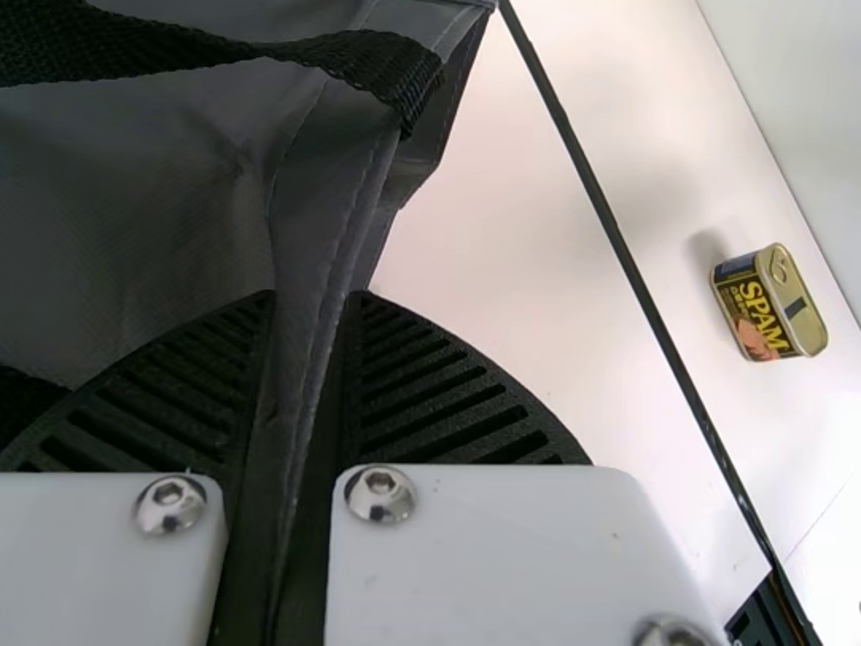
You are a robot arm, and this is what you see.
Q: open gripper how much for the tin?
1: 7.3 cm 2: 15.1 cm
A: 1
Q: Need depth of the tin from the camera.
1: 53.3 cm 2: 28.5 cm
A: 1
